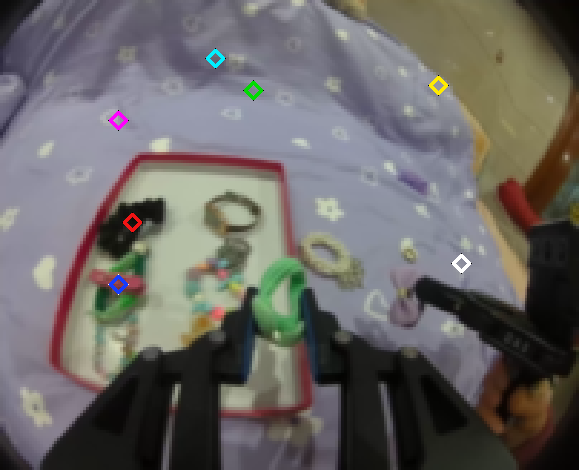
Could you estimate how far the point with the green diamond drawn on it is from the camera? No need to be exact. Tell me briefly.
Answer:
403 mm or so.
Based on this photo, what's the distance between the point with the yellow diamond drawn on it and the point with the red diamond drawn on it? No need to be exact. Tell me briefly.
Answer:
Best guess: 935 mm.
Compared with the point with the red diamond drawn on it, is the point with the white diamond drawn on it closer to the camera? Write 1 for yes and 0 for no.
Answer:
0
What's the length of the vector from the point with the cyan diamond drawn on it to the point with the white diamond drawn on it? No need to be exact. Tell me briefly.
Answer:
Best guess: 656 mm.
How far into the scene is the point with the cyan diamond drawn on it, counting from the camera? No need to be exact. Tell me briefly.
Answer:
Looks like 338 mm.
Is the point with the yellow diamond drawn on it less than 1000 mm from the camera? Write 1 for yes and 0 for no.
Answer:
1
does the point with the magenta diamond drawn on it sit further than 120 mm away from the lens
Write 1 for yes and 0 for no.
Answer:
1
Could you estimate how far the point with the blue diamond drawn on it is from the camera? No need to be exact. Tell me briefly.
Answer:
150 mm.
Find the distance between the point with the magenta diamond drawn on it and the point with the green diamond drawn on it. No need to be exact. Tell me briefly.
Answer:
282 mm
